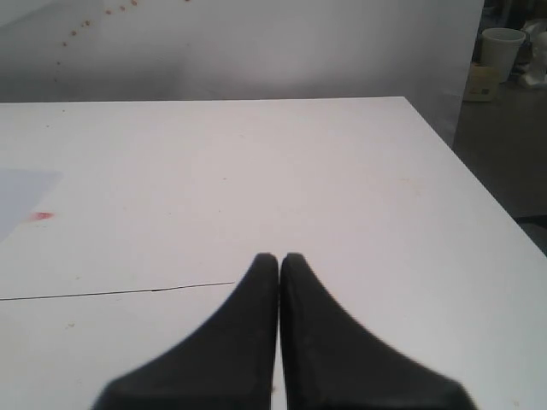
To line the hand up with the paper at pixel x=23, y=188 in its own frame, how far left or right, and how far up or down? Left by 267 mm, down by 88 mm
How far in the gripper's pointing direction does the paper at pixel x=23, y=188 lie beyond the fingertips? Roughly 333 mm
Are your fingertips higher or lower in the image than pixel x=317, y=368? Higher
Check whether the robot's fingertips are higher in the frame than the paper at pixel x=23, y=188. No
